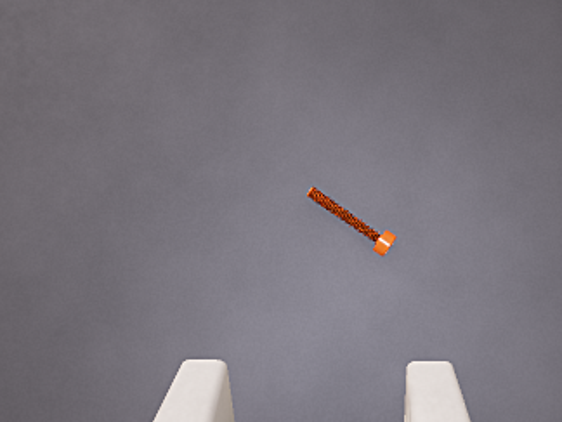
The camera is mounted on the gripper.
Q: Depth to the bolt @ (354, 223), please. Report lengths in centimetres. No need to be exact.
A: 21 cm
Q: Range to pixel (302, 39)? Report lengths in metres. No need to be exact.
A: 0.22 m
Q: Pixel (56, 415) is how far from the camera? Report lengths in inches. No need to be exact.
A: 8 in
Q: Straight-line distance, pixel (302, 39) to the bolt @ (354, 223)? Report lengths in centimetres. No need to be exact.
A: 6 cm
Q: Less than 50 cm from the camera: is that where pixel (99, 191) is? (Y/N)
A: Y
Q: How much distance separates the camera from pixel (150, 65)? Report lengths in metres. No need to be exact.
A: 0.23 m
